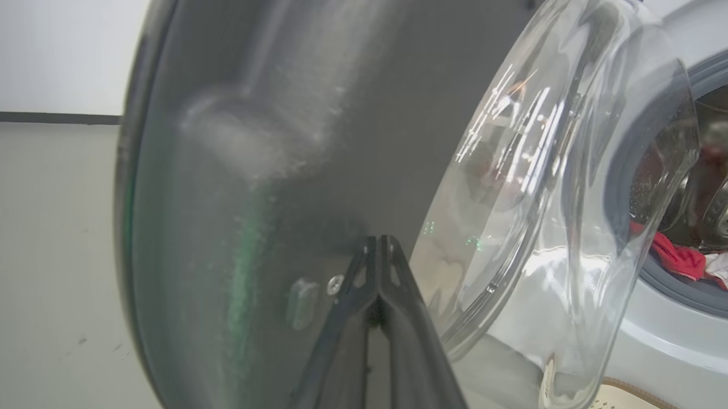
Operator: Distance to the point at [642, 372] exceeds distance to the point at [701, 33] by how much in mm? No need to be exact. Format: JSON
Robot: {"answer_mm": 134}
Operator: Distance to the point at [681, 246] exceeds distance to the point at [658, 6] by how much in mm? No need to be exact. Format: JSON
Robot: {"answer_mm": 112}
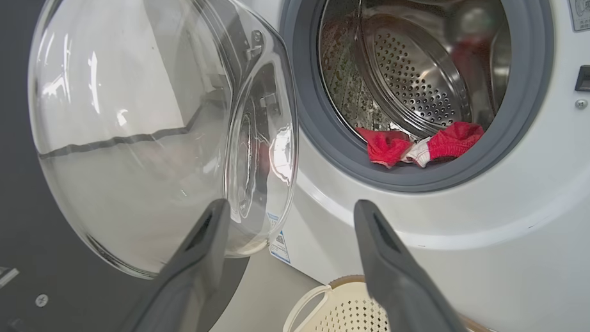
Operator: Distance to the point at [467, 225] exceeds distance to the point at [574, 179] by how much in mm? No need to be exact. Format: JSON
Robot: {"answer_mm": 101}
Operator: Distance to the point at [487, 279] exceeds distance to the point at [558, 115] by how much in mm? No need to be exact. Format: JSON
Robot: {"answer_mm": 101}
